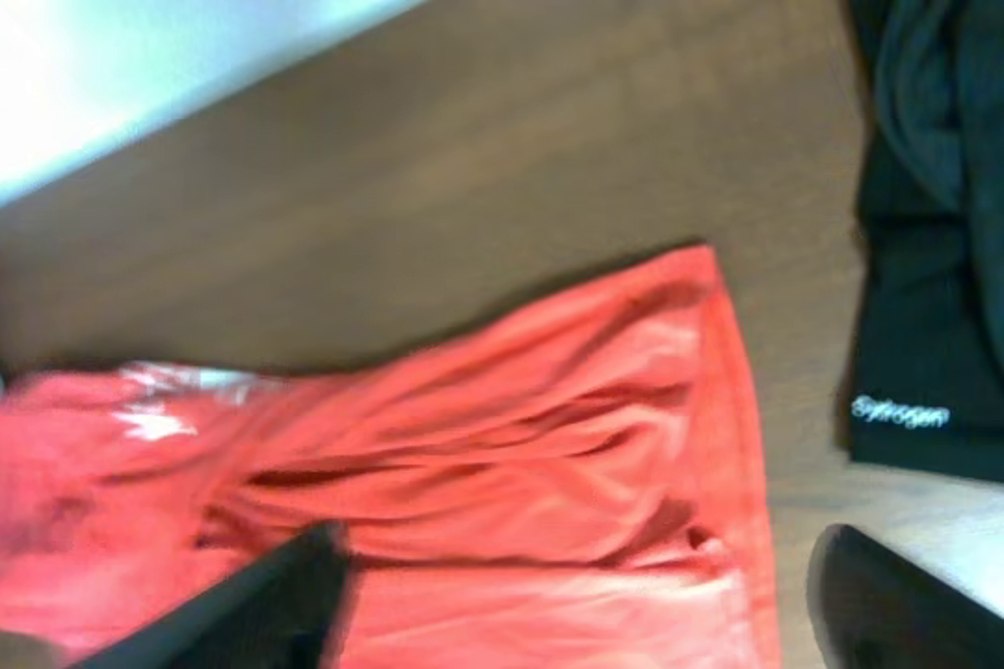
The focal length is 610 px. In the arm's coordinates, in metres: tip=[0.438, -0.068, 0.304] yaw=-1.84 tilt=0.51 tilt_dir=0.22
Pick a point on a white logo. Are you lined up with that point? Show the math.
White logo: at (871, 409)
Going straight down, the gripper lands at: (705, 397)
Gap right in the image ≈ 0.098 m
Gap up in the image ≈ -0.004 m
Image right, in the arm's axes = (cos(yaw), sin(yaw)) = (cos(-1.84), sin(-1.84)) = (-0.266, -0.964)
Image up, in the arm's axes = (-sin(yaw), cos(yaw)) = (0.964, -0.266)
Move = gap right · image right + gap up · image up = 0.098 · (-0.266, -0.964) + (-0.004) · (0.964, -0.266) = (-0.030, -0.093) m
New position = tip + move = (0.438, -0.068) + (-0.030, -0.093) = (0.408, -0.161) m
Length of the move = √((-0.030)² + (-0.093)²) = 0.098 m
Lined up (within 0.02 m)? 0.098 ≥ 0.02, so no
